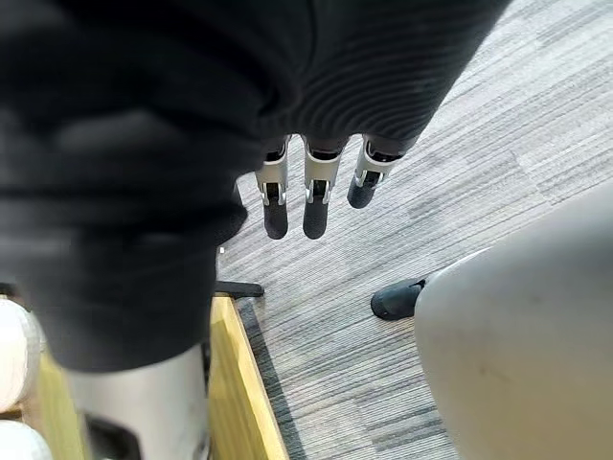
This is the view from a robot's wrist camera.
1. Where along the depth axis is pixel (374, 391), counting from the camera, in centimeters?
About 52.0 centimeters.
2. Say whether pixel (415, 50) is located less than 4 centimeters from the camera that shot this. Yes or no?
no
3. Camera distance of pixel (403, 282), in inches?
The camera is 20.4 inches from pixel (403, 282).
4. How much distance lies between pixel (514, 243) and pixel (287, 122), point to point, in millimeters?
Approximately 80 millimeters.
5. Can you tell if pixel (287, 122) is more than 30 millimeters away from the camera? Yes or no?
yes
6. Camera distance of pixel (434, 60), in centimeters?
I'd say 6.4 centimeters.
